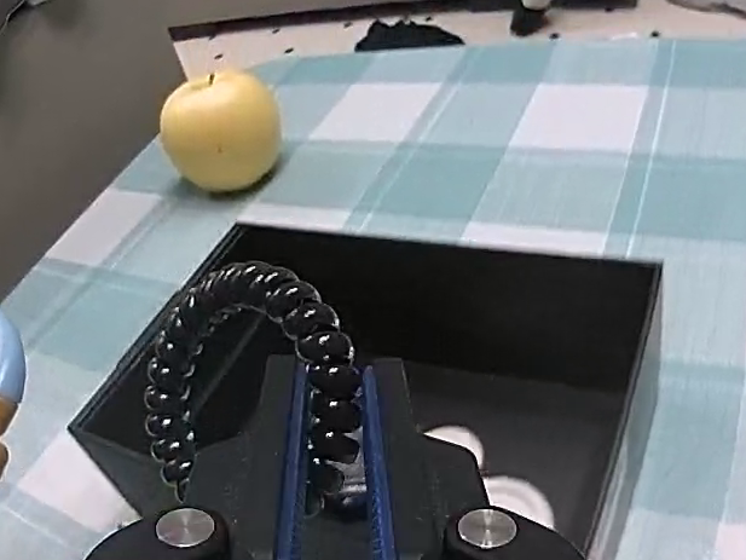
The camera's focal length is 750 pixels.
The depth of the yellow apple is 44 centimetres.
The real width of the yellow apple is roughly 7 centimetres.
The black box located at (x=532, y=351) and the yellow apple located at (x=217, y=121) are 24 centimetres apart.
